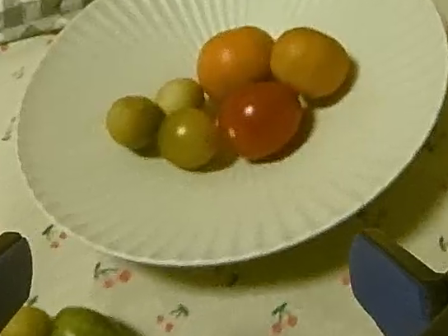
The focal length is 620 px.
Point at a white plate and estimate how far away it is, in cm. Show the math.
Location: (142, 209)
Edges: (19, 161), (446, 42)
Apparent span = sqrt((446 - 19)^2 + (161 - 42)^2) = 443 px
Physical span: about 20.4 cm
Depth = focal length * physical span / apparent span = 620 * 20.4 / 443 = 28.6 cm
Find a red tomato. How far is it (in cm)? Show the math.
Location: (262, 116)
Edges: (226, 136), (299, 100)
Apparent span = sqrt((299 - 226)^2 + (136 - 100)^2) = 81 px
Physical span: about 3.6 cm
Depth = focal length * physical span / apparent span = 620 * 3.6 / 81 = 27.6 cm
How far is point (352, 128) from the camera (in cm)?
26.4
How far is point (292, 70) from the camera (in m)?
0.277
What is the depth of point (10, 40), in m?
0.418
